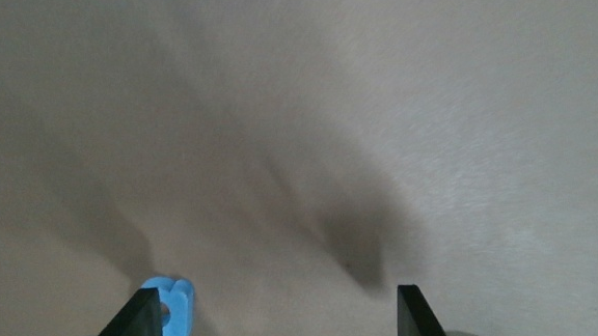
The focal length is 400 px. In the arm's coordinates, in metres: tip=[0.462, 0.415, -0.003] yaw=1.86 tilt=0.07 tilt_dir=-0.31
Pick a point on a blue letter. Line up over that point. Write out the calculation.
Blue letter: at (175, 316)
Where the gripper would land: (279, 291)
Gap right in the image ≈ -0.041 m
Gap up in the image ≈ -0.007 m
Image right, in the arm's axes = (cos(yaw), sin(yaw)) = (cos(1.86), sin(1.86)) = (-0.285, 0.958)
Image up, in the arm's axes = (-sin(yaw), cos(yaw)) = (-0.958, -0.285)
Move = gap right · image right + gap up · image up = -0.041 · (-0.285, 0.958) + (-0.007) · (-0.958, -0.285) = (0.018, -0.037) m
Target = tip + move = (0.462, 0.415) + (0.018, -0.037) = (0.480, 0.378) m
Length of the move = √(0.018² + (-0.037)²) = 0.041 m
Lined up before the move (within 0.02 m)? 0.041 ≥ 0.02, so no
